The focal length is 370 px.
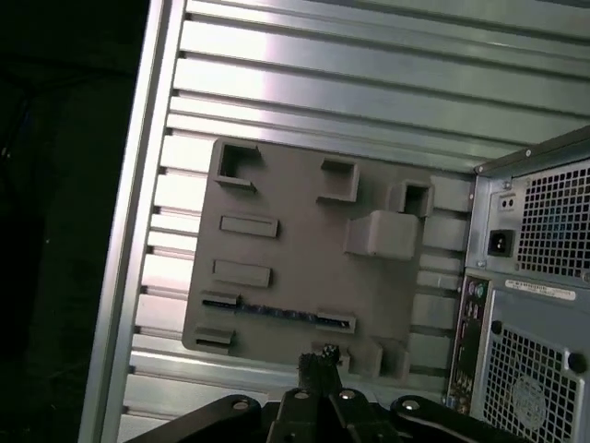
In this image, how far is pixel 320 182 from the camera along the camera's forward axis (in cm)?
35.8

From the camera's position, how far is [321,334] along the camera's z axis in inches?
13.94

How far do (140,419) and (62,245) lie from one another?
101.5 cm

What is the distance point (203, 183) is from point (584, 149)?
0.31 metres

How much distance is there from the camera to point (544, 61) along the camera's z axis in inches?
14.71

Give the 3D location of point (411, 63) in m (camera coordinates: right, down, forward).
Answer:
(0.119, -0.166, 0.370)

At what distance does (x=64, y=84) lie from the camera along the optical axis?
3.877 feet

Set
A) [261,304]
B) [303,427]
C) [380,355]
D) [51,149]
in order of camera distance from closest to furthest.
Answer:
1. [303,427]
2. [380,355]
3. [261,304]
4. [51,149]

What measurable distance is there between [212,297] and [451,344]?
9.42 inches

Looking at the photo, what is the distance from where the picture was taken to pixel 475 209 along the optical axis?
14.08 inches

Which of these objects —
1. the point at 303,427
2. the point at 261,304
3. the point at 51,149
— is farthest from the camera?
the point at 51,149

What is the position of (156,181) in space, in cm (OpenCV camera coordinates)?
(-13.9, -4.4, 36.4)

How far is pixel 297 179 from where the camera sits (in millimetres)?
358

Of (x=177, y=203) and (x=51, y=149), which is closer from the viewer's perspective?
(x=177, y=203)

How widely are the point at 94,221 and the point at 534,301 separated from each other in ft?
4.01

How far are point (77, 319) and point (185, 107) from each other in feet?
3.50

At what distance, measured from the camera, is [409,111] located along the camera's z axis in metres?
0.37

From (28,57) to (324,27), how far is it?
127.2 centimetres

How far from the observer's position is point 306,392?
0.385 ft

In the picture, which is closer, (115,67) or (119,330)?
(119,330)

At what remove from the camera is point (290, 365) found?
1.166 ft

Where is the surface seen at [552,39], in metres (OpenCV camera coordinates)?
(0.267, -0.193, 0.375)

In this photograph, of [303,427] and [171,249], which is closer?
[303,427]
